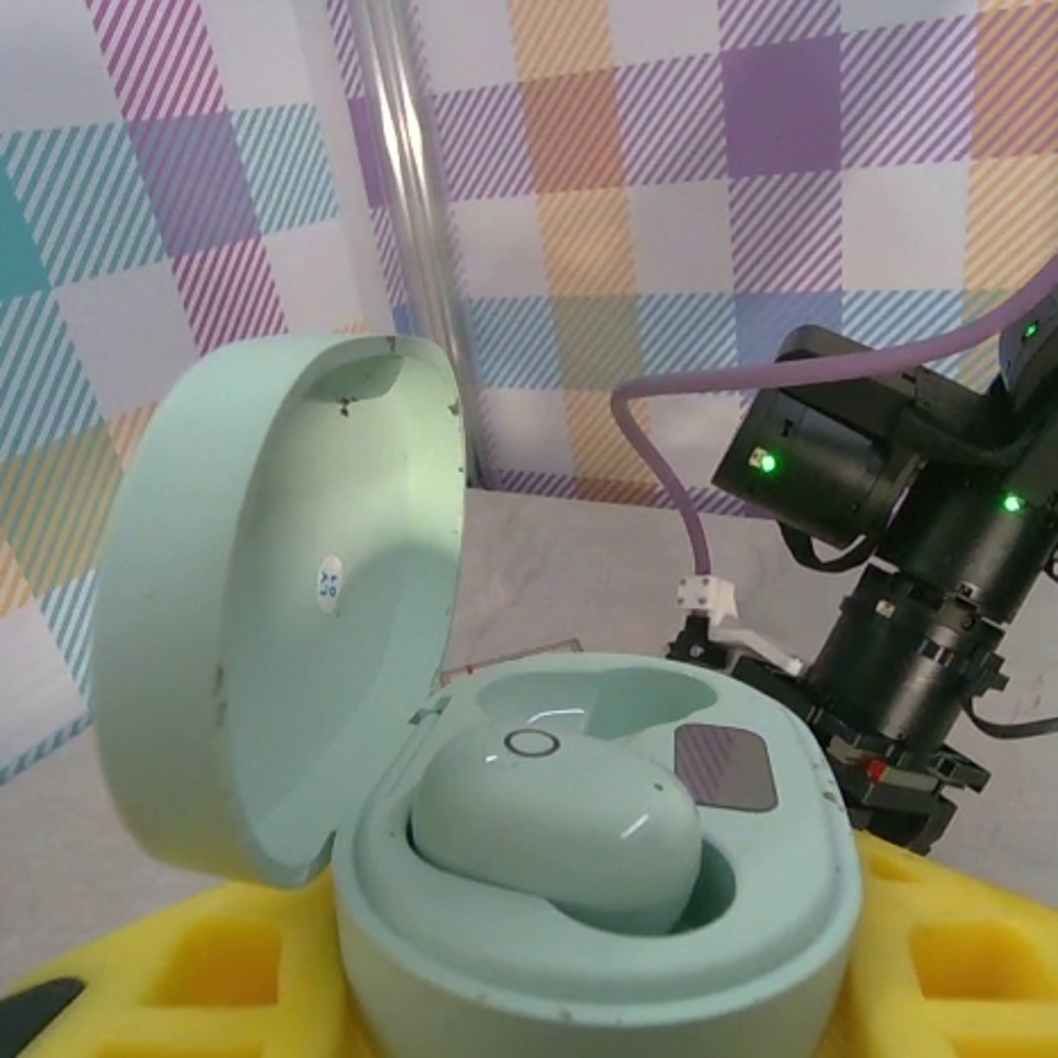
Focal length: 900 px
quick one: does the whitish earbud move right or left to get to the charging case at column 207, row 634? left
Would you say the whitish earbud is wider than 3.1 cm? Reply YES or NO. NO
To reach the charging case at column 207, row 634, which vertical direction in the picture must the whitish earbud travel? up
